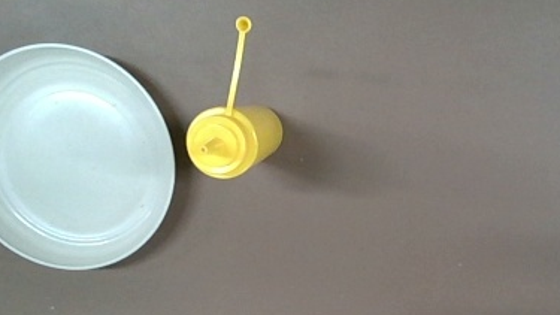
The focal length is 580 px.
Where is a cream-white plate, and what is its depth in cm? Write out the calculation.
Pixel: (61, 147)
Endpoints: (62, 45), (62, 267)
Apparent size = 267 - 45 = 222 px
True size ≈ 19.6 cm
Distance = focal length · true size / apparent size = 580 · 19.6 / 222 = 51.2 cm
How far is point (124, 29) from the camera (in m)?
0.499
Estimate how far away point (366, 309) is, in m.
0.549
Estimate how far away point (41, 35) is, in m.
0.503
